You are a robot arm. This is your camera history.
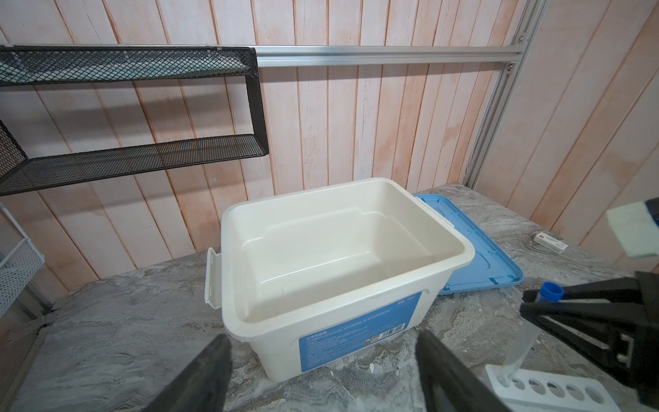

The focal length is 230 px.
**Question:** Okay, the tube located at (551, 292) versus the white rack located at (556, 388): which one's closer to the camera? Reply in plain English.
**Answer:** That would be the tube.

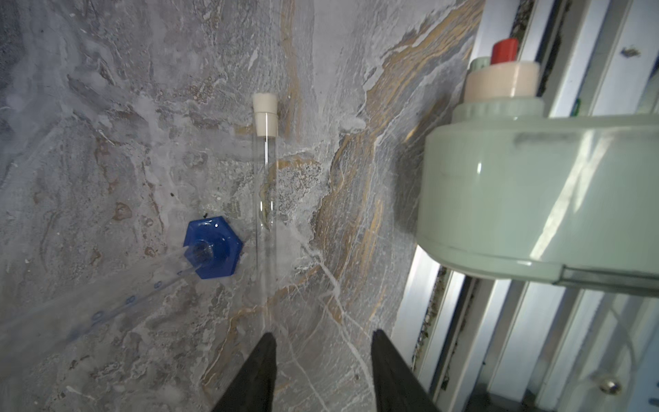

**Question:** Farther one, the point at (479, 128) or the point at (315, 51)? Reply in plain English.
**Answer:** My answer is the point at (315, 51).

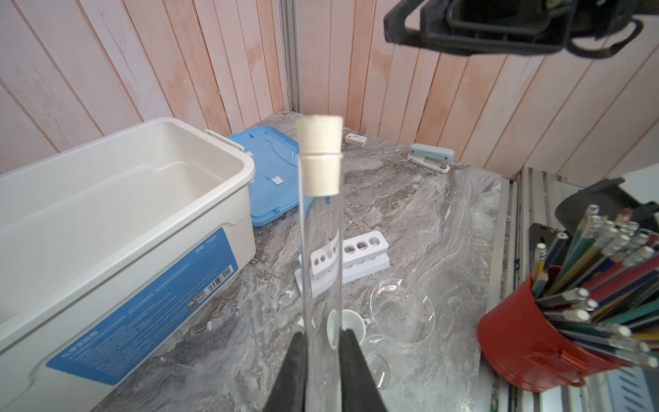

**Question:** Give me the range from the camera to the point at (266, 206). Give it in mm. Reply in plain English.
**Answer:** 483 mm.

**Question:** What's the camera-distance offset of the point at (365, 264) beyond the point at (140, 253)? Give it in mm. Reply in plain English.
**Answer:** About 155 mm.

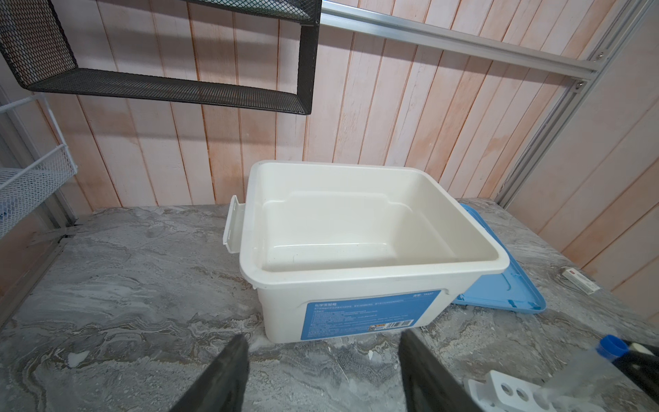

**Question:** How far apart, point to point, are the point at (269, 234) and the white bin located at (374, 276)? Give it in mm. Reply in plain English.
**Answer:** Estimated: 261 mm.

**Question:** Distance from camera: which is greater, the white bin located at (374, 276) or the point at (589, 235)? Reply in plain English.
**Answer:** The point at (589, 235) sits farther back.

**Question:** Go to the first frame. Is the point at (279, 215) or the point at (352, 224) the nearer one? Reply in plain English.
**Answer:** The point at (279, 215) is the nearer one.

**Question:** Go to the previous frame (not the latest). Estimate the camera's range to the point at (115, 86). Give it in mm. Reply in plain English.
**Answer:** The depth is 440 mm.

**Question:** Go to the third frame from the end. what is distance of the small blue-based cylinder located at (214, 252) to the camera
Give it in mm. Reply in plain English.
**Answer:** Depth: 153 mm.

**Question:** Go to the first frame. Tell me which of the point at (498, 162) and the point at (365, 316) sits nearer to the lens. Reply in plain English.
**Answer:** The point at (365, 316).

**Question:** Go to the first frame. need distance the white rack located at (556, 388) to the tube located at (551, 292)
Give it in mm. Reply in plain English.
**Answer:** approx 181 mm

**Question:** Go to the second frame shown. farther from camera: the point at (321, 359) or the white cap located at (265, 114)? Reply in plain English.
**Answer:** It's the point at (321, 359).

